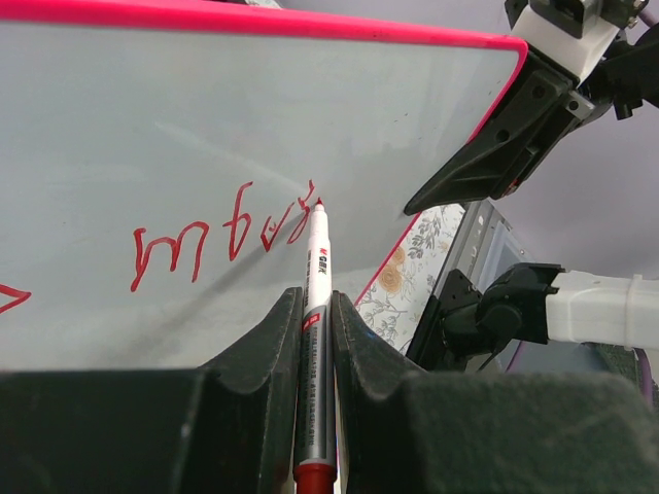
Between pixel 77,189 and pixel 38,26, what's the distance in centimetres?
4.1 centimetres.

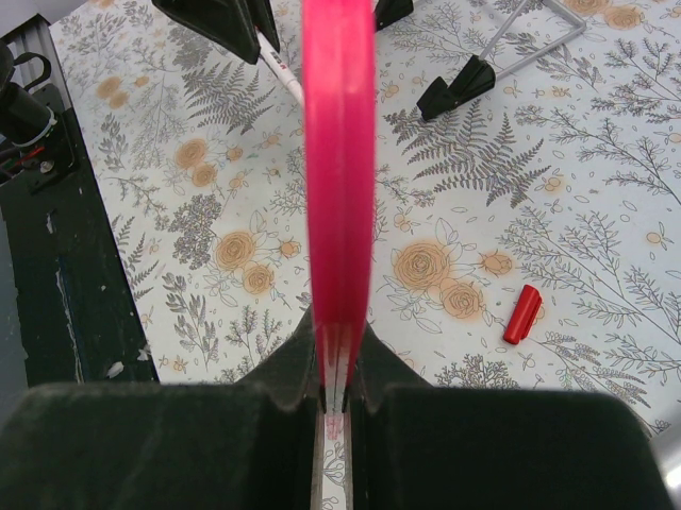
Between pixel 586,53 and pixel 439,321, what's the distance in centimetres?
28.2 centimetres.

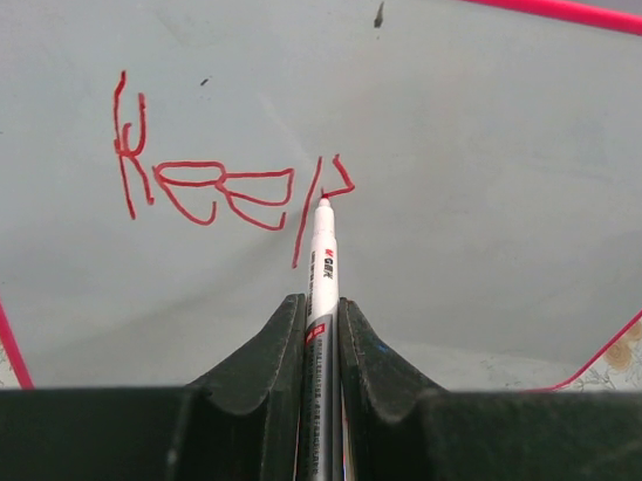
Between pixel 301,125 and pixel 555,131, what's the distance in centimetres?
11.0 centimetres.

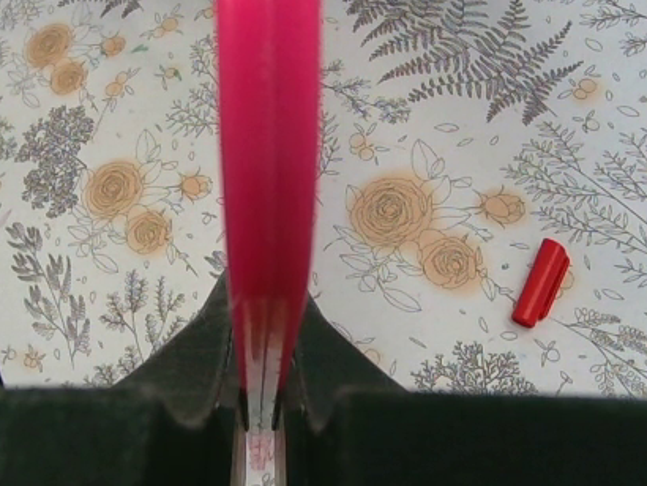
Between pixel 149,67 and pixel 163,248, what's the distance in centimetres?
13.5 centimetres.

